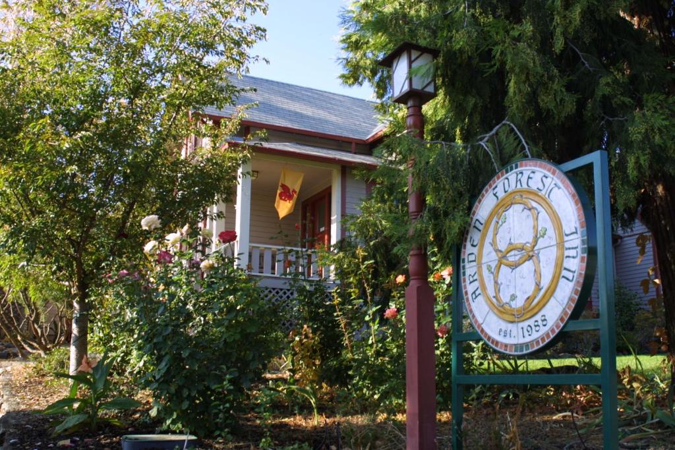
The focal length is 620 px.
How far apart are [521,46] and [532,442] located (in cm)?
288

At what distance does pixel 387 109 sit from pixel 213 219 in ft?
9.04

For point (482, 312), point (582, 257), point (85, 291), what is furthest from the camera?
point (85, 291)

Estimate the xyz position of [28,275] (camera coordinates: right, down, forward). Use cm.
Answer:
(-396, 65, 786)

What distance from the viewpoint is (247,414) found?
18.8 feet

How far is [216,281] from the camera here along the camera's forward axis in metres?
5.14

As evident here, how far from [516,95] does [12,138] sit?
207 inches

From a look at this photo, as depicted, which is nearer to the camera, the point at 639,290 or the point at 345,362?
the point at 345,362

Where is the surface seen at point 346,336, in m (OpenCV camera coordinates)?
(0.10, 1.19, 6.58)

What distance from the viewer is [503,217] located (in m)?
3.63

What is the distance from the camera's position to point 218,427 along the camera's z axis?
16.2 feet

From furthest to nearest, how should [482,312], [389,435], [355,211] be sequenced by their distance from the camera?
[355,211] → [389,435] → [482,312]

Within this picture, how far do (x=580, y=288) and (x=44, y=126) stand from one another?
5.83 m

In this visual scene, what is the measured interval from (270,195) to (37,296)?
713 cm

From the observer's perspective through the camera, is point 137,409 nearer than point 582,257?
No

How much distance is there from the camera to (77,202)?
267 inches

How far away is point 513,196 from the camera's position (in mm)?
3582

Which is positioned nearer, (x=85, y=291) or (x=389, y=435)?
(x=389, y=435)

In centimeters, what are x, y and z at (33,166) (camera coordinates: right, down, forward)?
(-315, -61, 637)

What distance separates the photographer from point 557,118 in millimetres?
4867

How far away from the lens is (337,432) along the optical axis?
14.5 feet

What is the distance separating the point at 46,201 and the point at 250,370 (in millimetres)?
3412

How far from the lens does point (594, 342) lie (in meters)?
8.23
